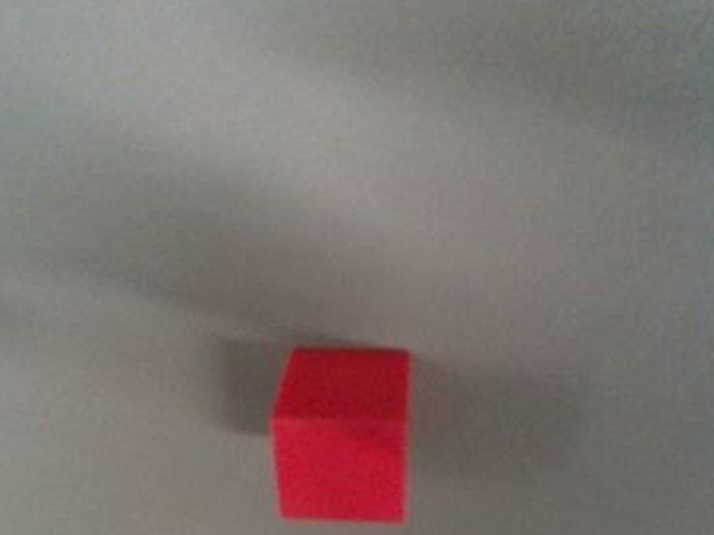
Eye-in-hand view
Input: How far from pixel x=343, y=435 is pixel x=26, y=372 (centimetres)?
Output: 10.2
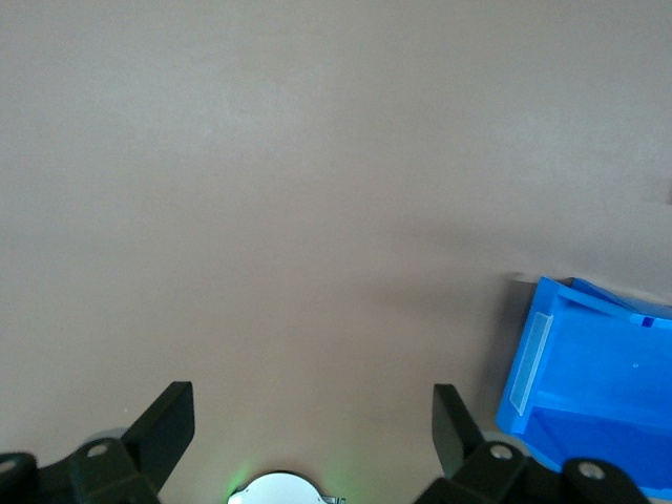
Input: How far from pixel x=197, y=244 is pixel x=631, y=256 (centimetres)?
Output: 63.8
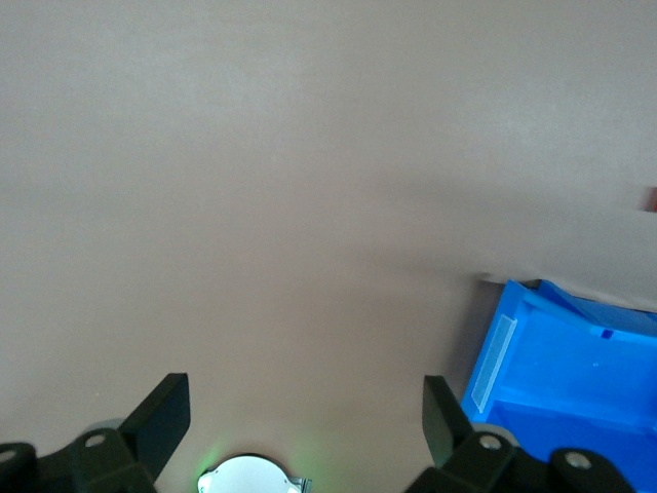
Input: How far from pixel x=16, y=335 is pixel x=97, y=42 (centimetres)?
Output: 47.3
